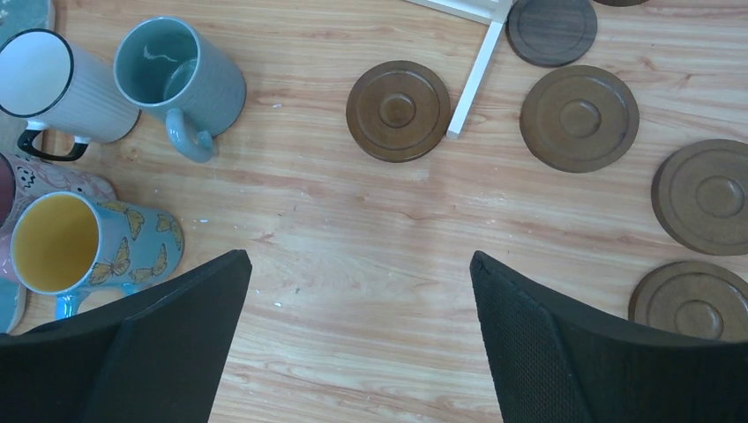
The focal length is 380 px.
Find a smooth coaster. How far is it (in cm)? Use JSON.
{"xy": [398, 112], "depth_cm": 40.1}
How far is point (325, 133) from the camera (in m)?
0.415
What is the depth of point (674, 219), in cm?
35.2
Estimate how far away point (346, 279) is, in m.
0.392
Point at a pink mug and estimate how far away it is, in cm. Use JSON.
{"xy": [32, 178], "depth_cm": 33.4}
